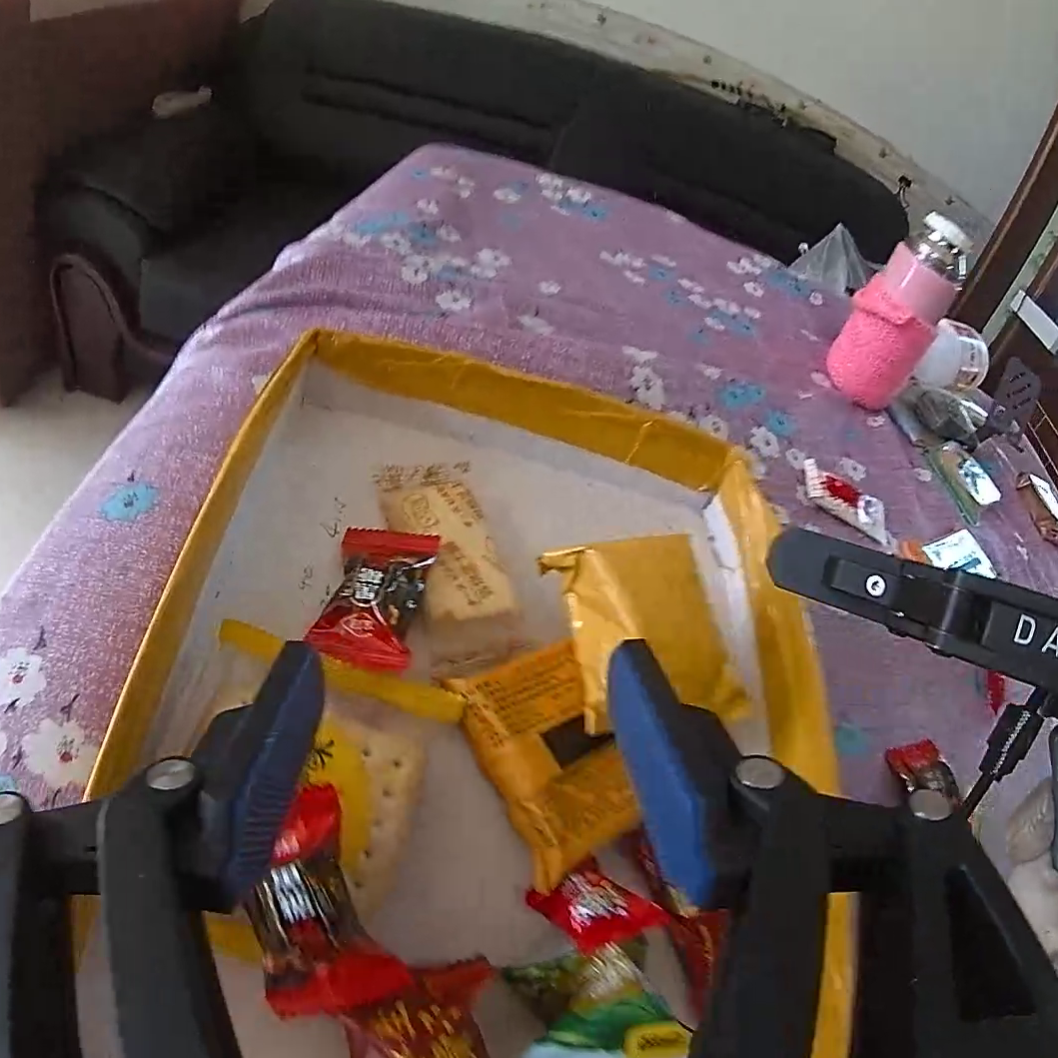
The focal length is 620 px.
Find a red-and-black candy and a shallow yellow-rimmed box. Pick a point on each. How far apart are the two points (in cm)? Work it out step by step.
Red-and-black candy: at (376, 603), depth: about 20.5 cm
Shallow yellow-rimmed box: at (496, 384), depth: about 27.9 cm
Difference across the image: about 9.8 cm
Depth difference = 27.9 - 20.5 = 7.4 cm
Straight-line distance = sqrt(difference across the image^2 + depth difference^2) = sqrt(9.8^2 + 7.4^2) = 12.3 cm
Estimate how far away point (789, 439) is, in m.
0.37
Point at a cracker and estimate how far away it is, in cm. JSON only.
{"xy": [376, 778], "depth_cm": 16.4}
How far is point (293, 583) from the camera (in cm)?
21.9
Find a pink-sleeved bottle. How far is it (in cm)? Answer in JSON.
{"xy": [885, 339], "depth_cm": 42.0}
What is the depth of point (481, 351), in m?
0.33
